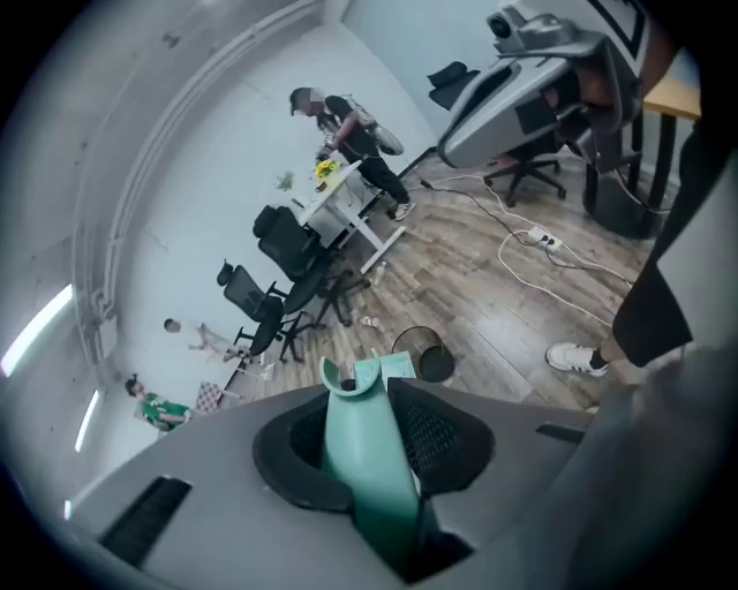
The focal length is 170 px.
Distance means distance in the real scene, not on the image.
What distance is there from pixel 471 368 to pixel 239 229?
9.260 feet

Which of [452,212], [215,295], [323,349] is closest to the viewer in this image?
[452,212]

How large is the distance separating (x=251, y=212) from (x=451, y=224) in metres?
2.342

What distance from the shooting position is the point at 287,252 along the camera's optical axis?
60.38 inches

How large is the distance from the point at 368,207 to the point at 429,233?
145.4cm

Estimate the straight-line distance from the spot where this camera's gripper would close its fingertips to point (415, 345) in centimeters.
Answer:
89.8

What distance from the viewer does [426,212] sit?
1537 millimetres

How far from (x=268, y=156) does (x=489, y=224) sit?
2.484 meters

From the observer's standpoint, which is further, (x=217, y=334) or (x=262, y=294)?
(x=217, y=334)

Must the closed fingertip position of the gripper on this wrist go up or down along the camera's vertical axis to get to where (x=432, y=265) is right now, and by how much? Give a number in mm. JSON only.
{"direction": "up", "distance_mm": 258}

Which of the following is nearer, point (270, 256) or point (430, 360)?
point (430, 360)

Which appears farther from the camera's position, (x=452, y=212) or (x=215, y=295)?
(x=215, y=295)

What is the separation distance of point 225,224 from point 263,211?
66.3 centimetres

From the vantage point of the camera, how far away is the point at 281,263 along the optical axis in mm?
1558

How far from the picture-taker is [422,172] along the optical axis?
81.77 inches

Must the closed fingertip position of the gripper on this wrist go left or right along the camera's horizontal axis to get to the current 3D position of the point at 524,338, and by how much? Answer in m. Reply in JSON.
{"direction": "right", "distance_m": 0.683}

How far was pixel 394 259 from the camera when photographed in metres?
1.474

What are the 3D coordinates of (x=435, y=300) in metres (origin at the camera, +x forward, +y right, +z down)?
(1.024, 0.396, 0.033)

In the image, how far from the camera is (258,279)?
2.386 meters

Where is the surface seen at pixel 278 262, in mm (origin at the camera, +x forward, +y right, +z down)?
(1554, -889, -318)

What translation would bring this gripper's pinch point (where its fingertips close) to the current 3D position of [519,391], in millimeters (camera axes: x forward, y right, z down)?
(426, 612, 349)

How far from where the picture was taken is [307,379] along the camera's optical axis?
1439mm

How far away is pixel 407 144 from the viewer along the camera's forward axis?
218.5 cm

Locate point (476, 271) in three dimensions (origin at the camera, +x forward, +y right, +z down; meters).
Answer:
(0.927, 0.627, -0.139)

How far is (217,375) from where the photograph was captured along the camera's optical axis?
2844 mm

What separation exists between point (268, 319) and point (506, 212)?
228.0 centimetres

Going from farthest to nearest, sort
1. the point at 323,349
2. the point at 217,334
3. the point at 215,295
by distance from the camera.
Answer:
the point at 217,334, the point at 215,295, the point at 323,349
